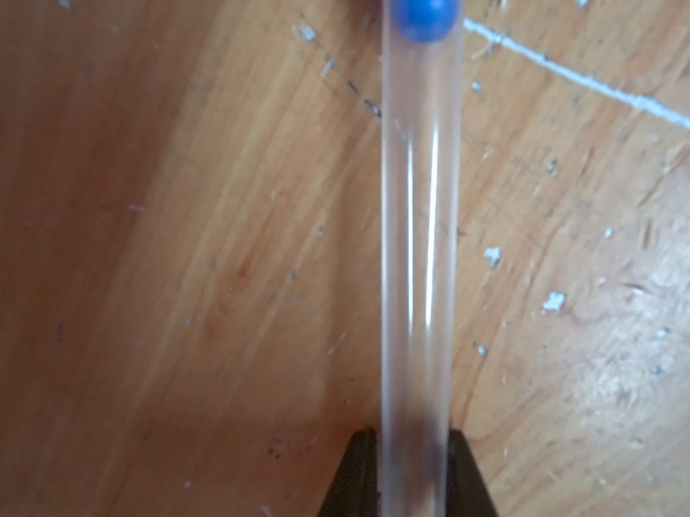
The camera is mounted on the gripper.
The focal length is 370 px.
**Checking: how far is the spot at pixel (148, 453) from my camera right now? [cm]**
11.3 cm.

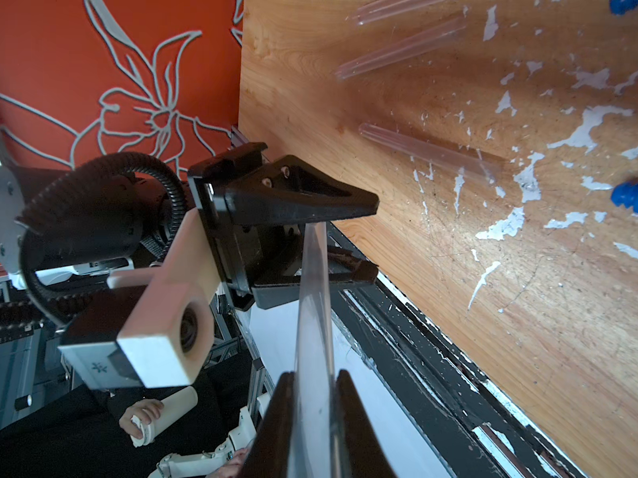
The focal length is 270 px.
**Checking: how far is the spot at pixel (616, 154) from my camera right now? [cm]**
15.6 cm.

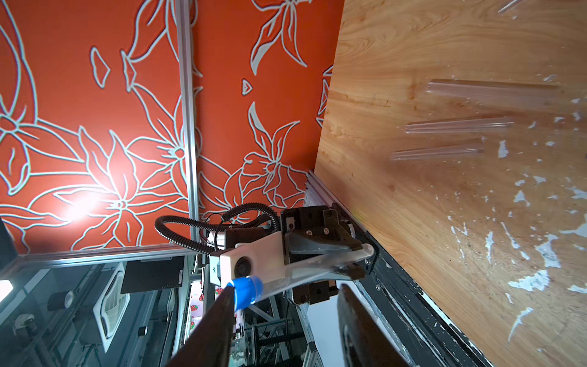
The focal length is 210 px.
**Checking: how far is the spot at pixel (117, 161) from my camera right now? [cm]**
60.4 cm.

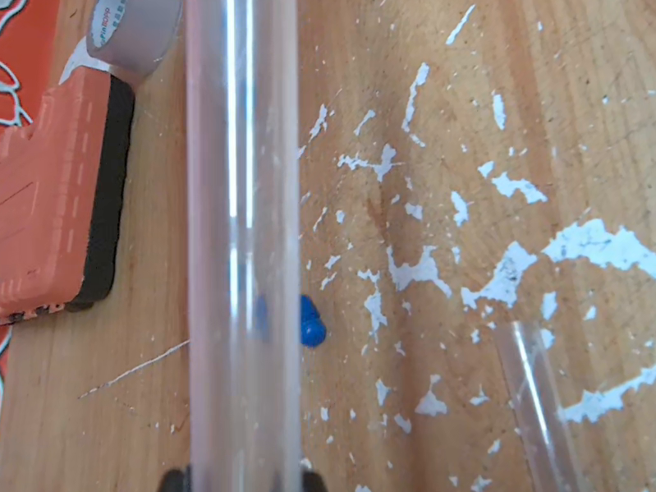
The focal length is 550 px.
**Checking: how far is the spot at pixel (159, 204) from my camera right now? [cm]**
41.0 cm.

